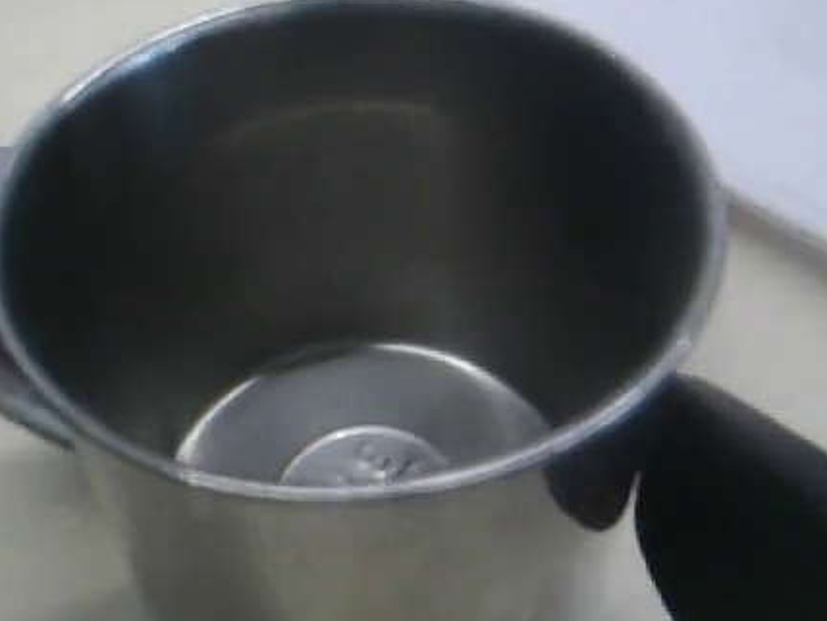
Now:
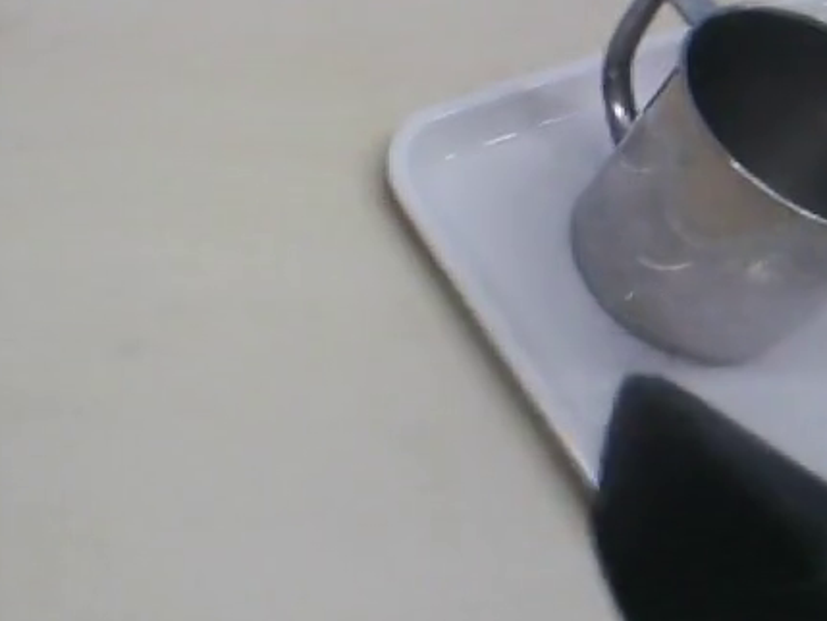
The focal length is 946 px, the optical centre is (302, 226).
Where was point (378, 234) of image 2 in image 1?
hidden
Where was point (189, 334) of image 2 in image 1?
hidden
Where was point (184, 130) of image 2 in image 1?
[128, 35]
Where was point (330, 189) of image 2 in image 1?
hidden
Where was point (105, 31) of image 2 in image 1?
out of view
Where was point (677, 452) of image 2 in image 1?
on the gripper
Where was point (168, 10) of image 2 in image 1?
out of view
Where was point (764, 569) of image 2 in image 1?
on the gripper
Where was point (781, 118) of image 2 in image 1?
out of view
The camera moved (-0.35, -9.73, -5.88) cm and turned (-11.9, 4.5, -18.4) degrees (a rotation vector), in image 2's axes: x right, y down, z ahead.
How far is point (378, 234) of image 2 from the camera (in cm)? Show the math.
In image 1: hidden, so can't triangulate
Estimated depth ≈ 30.9 cm
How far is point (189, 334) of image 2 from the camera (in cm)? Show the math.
In image 1: hidden, so can't triangulate
Estimated depth ≈ 27.7 cm
